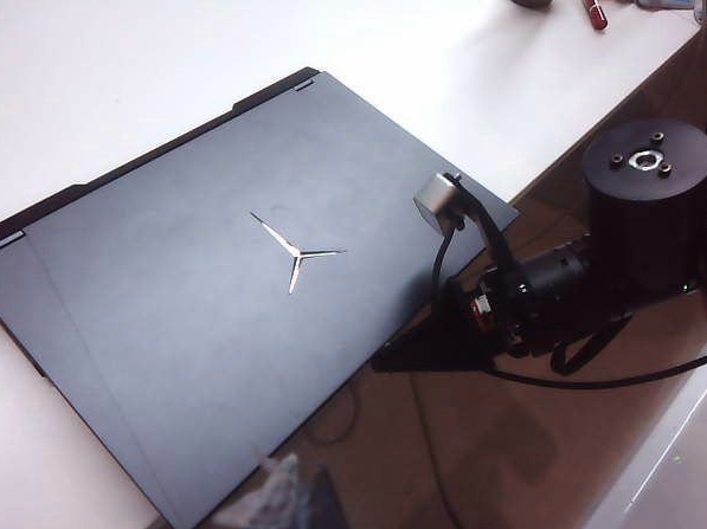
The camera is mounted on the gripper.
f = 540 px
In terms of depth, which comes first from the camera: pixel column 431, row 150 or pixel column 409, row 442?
Pixel column 431, row 150
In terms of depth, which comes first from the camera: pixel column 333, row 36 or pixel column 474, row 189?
Pixel column 474, row 189
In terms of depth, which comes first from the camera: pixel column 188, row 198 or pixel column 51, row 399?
Pixel column 51, row 399
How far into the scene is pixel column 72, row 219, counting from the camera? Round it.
41 centimetres
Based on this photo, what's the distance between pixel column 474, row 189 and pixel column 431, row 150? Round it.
6 centimetres
